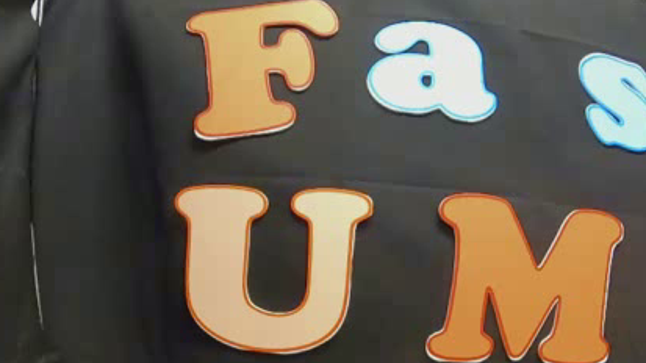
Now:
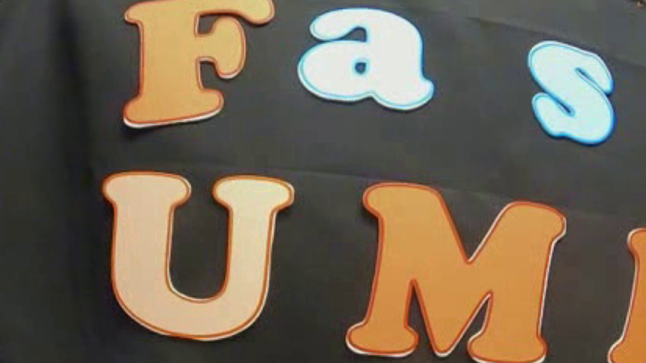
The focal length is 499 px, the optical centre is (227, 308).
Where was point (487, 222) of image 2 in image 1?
[553, 230]
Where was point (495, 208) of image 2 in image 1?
[559, 216]
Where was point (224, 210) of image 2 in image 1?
[303, 223]
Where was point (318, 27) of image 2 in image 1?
[382, 40]
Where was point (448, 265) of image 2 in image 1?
[519, 272]
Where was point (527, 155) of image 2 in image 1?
[585, 164]
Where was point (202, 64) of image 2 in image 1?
[272, 76]
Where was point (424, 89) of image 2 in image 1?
[488, 102]
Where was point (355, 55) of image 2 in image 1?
[421, 68]
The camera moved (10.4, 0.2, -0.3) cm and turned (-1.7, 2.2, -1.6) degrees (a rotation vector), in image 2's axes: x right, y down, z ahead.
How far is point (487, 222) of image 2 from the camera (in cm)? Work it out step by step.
In image 1: (553, 230)
Lens distortion: too large to triangulate
Depth ~ 73.6 cm
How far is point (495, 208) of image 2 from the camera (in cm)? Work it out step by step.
In image 1: (559, 216)
Lens distortion: too large to triangulate
Depth ~ 73.3 cm
